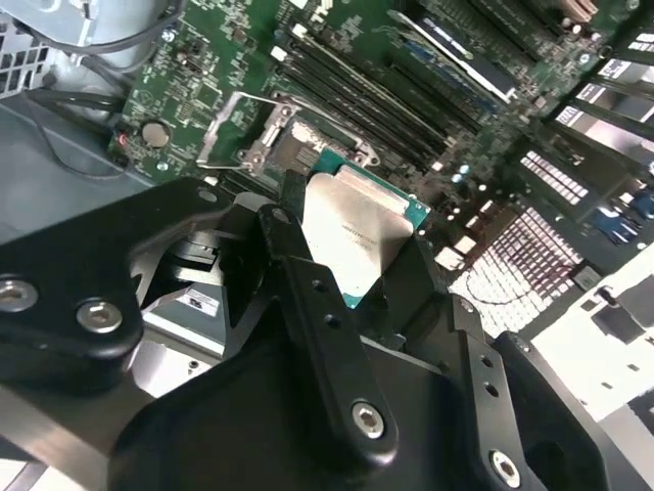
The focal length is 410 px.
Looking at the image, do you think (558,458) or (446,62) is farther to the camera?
(446,62)

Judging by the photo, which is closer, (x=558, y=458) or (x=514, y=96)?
(x=558, y=458)

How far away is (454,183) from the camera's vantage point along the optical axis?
356mm

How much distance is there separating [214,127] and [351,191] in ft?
0.542

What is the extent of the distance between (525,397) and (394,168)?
0.268 metres

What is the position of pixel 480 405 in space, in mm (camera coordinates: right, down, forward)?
(30, 31, 77)

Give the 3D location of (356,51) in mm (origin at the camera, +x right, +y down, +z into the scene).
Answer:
(23, -143, 301)

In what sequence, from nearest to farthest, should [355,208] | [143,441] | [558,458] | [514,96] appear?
[143,441]
[558,458]
[355,208]
[514,96]

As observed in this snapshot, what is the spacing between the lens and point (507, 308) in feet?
0.969

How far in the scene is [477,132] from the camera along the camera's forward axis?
327 millimetres

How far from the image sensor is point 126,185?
32.7 centimetres

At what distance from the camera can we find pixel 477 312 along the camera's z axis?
4.73 inches

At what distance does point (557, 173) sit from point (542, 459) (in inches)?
9.76

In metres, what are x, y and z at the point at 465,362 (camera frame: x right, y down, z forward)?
(0.031, 0.026, 0.089)

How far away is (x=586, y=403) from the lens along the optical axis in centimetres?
54.1

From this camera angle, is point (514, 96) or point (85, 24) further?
point (514, 96)

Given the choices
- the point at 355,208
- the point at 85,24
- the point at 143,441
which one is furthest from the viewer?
the point at 85,24

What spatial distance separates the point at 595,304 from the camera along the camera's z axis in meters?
0.233

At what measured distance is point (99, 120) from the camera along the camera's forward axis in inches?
13.36

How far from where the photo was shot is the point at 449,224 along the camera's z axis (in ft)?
1.221

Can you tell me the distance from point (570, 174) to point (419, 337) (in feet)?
0.739

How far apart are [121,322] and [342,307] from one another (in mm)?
41

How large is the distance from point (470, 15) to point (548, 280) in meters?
0.196
